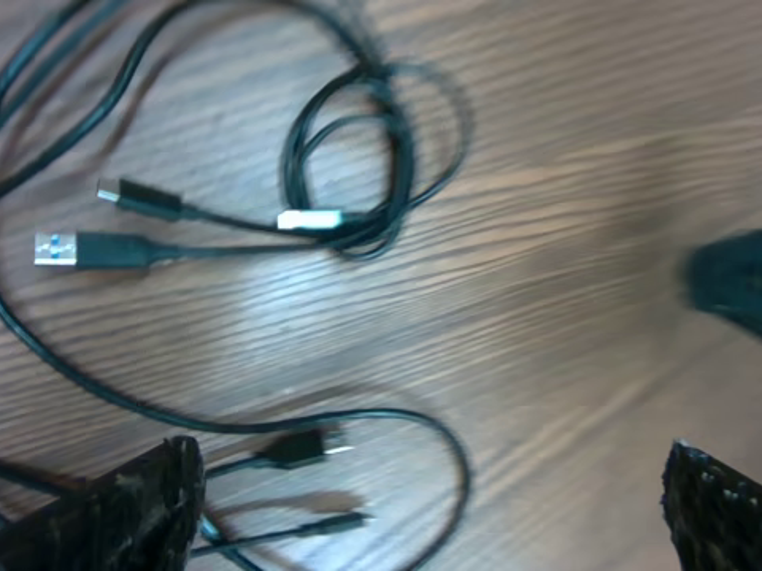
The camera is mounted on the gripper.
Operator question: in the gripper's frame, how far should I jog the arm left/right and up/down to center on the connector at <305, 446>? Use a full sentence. Move the gripper 7.1 cm to the left and 12.2 cm down.
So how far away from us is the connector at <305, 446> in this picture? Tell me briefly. 26.9 cm.
